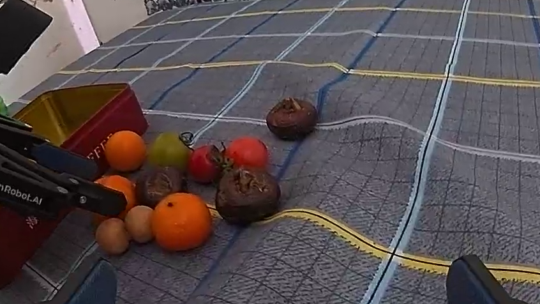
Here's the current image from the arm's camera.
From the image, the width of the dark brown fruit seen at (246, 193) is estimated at four centimetres.
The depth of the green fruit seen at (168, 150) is twenty-nine centimetres.
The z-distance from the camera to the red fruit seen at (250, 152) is twenty-eight centimetres.
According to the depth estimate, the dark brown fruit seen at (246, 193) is twenty-five centimetres from the camera.
